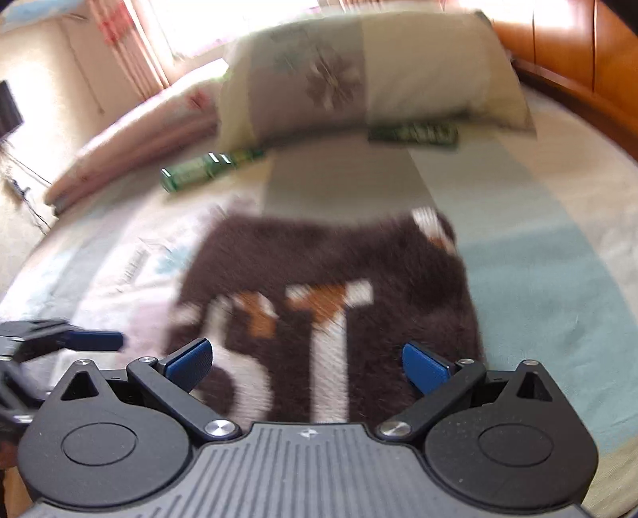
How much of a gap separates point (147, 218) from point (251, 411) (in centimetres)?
55.7

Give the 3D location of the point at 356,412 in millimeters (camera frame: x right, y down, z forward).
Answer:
(24, 71, 136)

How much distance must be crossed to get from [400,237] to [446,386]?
0.139m

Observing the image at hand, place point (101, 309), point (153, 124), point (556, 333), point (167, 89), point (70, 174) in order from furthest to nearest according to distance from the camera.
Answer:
1. point (167, 89)
2. point (70, 174)
3. point (153, 124)
4. point (101, 309)
5. point (556, 333)

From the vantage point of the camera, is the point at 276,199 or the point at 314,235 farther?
the point at 276,199

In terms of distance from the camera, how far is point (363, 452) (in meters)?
0.048

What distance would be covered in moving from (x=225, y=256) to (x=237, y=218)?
4.9 centimetres

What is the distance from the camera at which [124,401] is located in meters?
0.076

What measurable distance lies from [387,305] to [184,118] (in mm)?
855

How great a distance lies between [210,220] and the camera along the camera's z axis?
468 millimetres

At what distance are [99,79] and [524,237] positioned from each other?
10.166 feet

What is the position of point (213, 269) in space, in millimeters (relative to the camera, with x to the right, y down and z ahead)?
(-78, -2, 235)

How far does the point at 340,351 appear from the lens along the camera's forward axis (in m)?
0.163

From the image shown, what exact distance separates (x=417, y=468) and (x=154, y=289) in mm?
419

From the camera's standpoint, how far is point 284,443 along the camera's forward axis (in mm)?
50

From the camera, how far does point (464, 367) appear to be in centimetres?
8.7

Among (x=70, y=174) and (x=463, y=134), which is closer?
(x=463, y=134)

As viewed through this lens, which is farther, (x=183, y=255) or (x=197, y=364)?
(x=183, y=255)

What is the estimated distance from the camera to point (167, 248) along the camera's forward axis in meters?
0.454

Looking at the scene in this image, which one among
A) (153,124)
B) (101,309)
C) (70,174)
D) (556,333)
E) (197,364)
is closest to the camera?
(197,364)

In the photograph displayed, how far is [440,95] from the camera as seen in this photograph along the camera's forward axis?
43.1 cm

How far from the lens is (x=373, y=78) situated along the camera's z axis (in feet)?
1.471

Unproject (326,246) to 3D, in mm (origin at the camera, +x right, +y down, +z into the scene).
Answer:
(13, -19, 219)
